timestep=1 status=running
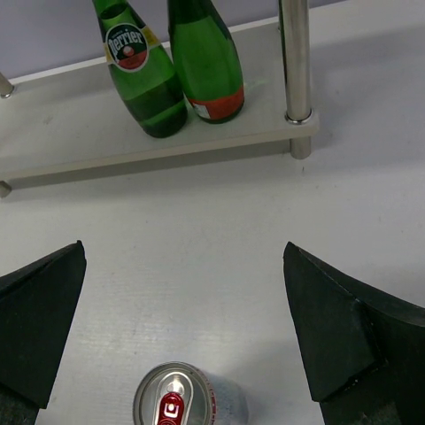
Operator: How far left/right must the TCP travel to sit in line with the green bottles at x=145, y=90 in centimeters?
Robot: left by 4.8 cm
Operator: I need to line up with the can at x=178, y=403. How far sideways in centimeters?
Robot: left by 0.4 cm
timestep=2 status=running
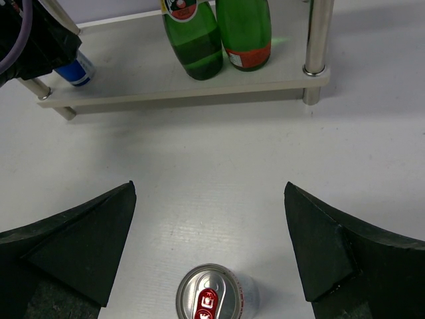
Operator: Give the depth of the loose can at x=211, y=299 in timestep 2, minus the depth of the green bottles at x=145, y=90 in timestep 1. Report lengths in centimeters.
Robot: -16.6 cm
